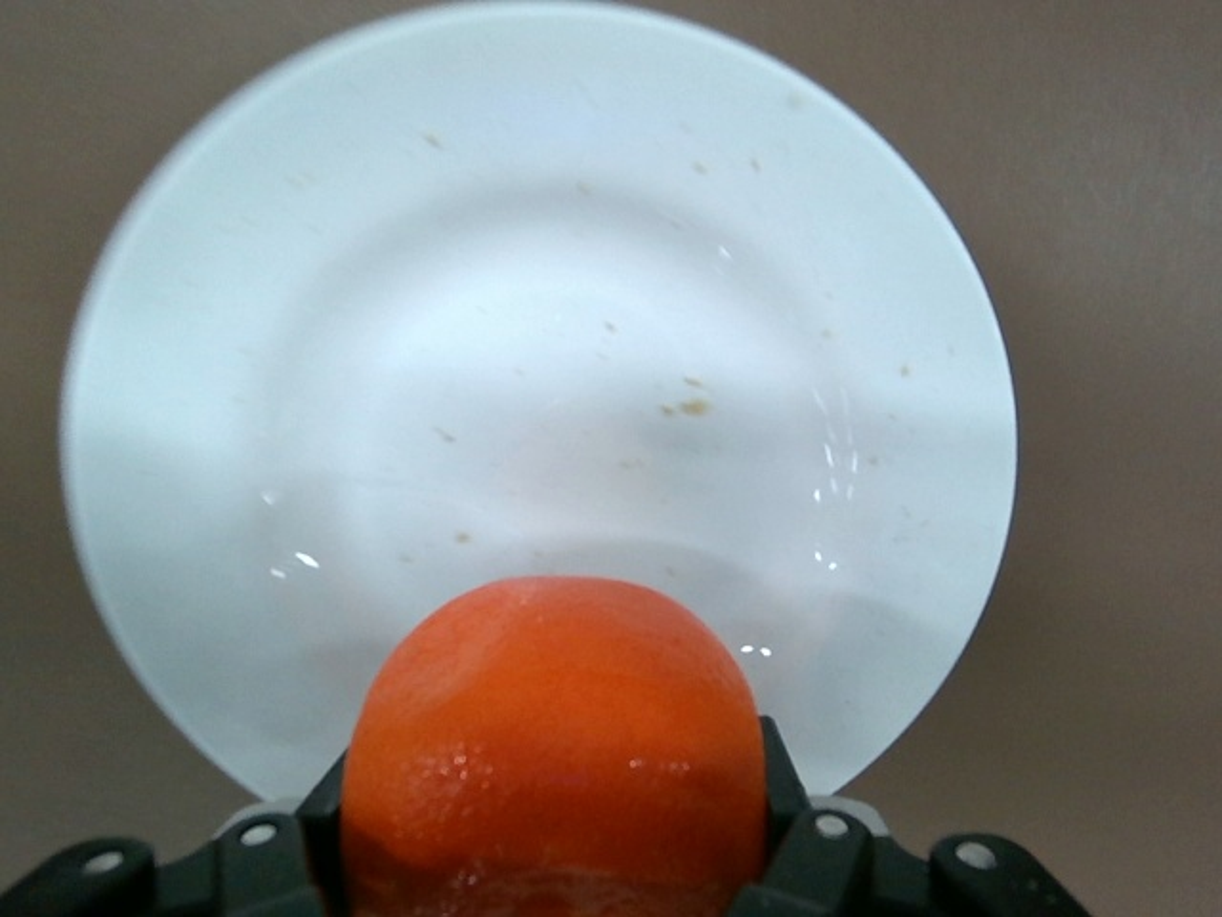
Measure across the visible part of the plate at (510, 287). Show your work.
Physical size ≈ 21.5 cm
Edges: (65, 402), (1010, 395)
Apparent size = √((1010 - 65)² + (402 - 395)²) = 945 px
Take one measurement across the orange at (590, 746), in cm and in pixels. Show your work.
Physical size ≈ 6.7 cm
Edges: (350, 746), (760, 746)
Apparent size = 760 - 350 = 410 px
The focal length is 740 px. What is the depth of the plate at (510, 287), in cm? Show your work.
Distance = focal length × physical size / apparent size = 740 × 21.5 / 945 = 16.8 cm
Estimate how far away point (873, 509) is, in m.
0.193
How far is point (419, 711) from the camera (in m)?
0.116
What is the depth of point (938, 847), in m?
0.105
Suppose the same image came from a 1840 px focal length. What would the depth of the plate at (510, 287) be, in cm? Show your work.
Distance = focal length × physical size / apparent size = 1840 × 21.5 / 945 = 41.9 cm
